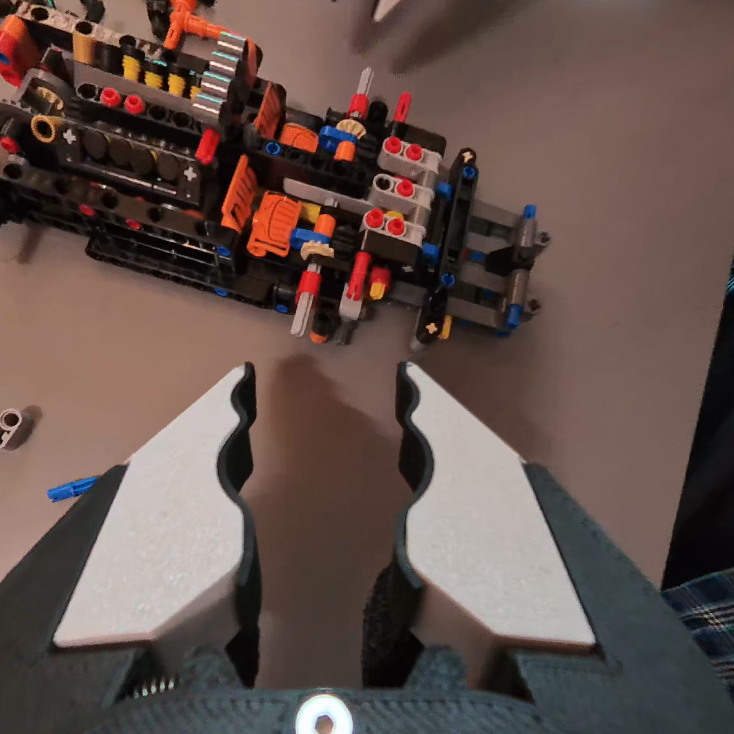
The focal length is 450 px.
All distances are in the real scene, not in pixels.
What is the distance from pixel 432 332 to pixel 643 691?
12.9cm

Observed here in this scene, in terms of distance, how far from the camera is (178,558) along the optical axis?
0.067 m

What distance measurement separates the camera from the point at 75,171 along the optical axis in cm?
15.5

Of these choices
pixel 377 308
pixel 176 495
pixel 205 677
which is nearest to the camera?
pixel 205 677

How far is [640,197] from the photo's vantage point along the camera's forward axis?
239mm

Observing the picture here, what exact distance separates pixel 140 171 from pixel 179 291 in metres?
0.043

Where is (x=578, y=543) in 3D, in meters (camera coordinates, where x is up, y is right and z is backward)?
(-0.030, 0.035, -0.076)

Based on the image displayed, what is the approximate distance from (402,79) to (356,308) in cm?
12.9

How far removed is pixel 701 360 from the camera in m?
0.220

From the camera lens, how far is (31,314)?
16.2 centimetres

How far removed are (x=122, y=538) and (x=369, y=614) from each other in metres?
0.117

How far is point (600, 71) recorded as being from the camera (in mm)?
254

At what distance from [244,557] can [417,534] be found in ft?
0.096

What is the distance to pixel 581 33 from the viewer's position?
0.848 ft

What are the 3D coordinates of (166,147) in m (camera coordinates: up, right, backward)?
(0.078, -0.074, -0.167)

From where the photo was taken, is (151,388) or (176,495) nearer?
(176,495)

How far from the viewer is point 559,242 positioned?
22.2 centimetres

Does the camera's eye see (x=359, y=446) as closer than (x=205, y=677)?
No

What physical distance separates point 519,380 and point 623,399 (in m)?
0.048

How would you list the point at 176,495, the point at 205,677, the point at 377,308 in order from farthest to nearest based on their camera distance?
the point at 377,308 > the point at 176,495 > the point at 205,677

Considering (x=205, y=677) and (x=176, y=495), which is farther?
(x=176, y=495)

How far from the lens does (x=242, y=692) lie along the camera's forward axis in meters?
0.048

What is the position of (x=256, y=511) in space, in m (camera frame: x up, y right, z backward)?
(-0.055, -0.042, -0.160)
